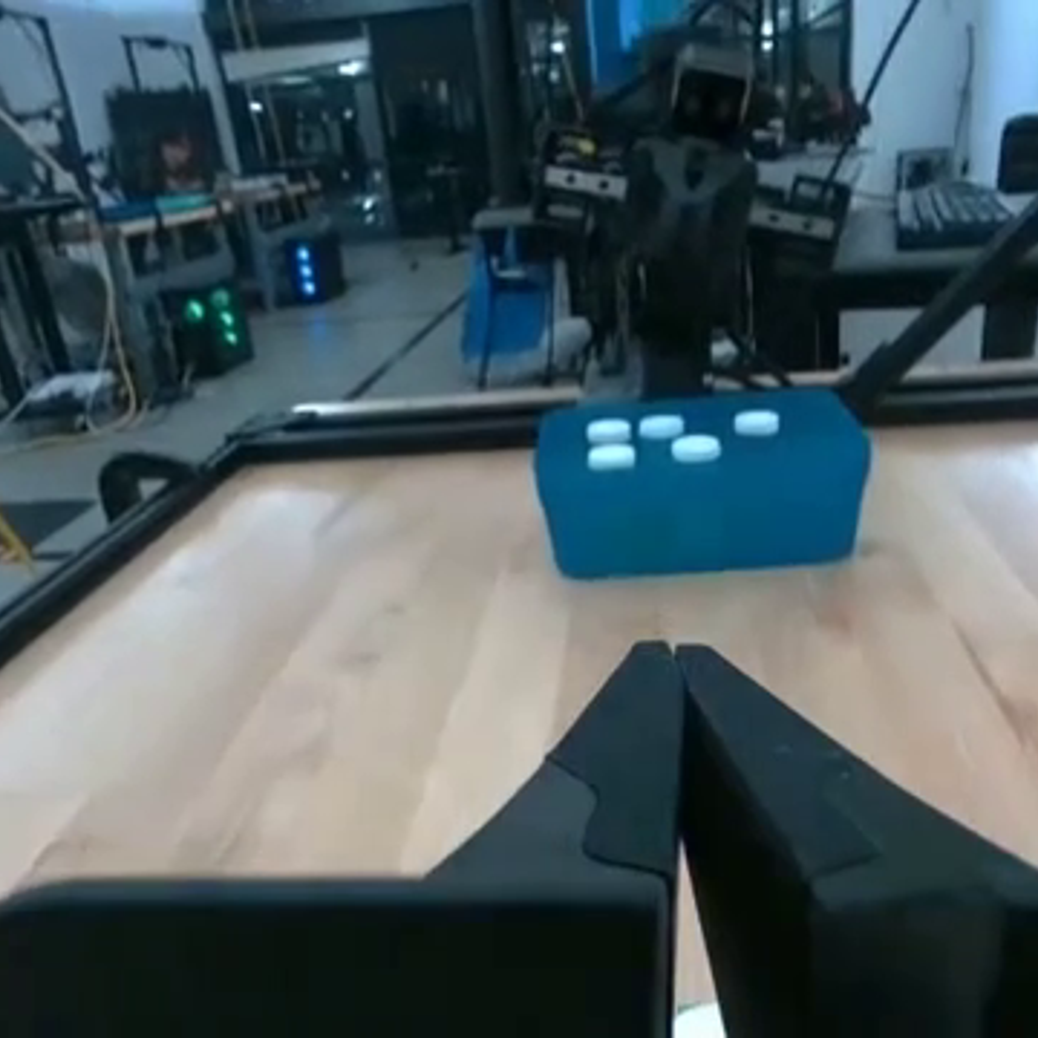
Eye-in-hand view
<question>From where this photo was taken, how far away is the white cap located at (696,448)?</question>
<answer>Somewhere near 52.2 cm.</answer>
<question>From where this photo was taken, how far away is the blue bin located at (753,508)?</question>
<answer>Somewhere near 50.3 cm.</answer>
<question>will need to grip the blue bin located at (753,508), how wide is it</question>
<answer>Around 17.3 cm across.</answer>
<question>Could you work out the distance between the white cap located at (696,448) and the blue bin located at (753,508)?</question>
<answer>They're about 4.9 cm apart.</answer>
